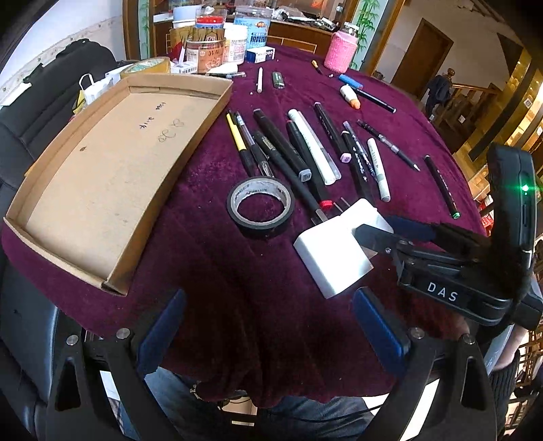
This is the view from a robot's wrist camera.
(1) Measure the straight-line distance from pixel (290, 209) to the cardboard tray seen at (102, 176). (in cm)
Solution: 21.1 centimetres
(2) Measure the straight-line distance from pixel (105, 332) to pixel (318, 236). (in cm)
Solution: 19.0 centimetres
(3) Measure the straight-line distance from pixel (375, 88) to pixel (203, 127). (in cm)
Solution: 61.6 centimetres
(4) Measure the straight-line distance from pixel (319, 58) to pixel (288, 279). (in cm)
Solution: 75.2 centimetres
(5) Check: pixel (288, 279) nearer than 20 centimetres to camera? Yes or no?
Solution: yes
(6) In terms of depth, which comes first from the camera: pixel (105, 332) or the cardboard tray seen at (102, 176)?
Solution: pixel (105, 332)
